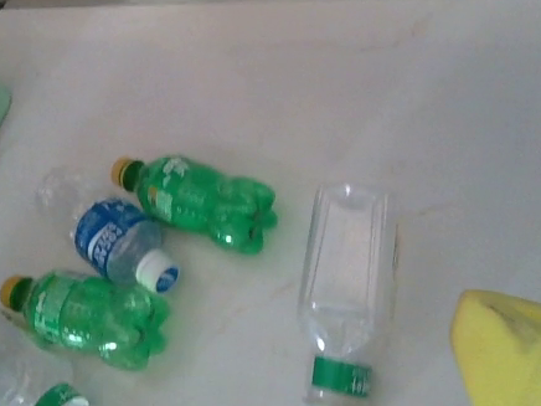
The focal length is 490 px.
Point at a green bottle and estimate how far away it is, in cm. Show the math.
Pixel: (191, 196)
Endpoints: (181, 227), (206, 165)
Size in pixels = sqrt((206 - 181)^2 + (227 - 165)^2) = 67 px
True size ≈ 5.5 cm
Depth = focal length * true size / size in pixels = 490 * 5.5 / 67 = 40.2 cm
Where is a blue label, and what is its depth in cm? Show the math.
Pixel: (112, 217)
Endpoints: (85, 258), (126, 202)
Size in pixels = sqrt((126 - 85)^2 + (258 - 202)^2) = 69 px
True size ≈ 5.7 cm
Depth = focal length * true size / size in pixels = 490 * 5.7 / 69 = 40.5 cm
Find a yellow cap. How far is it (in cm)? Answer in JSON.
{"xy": [120, 165], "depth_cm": 45.8}
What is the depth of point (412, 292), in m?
0.344
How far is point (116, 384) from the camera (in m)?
0.394
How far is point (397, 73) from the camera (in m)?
0.441
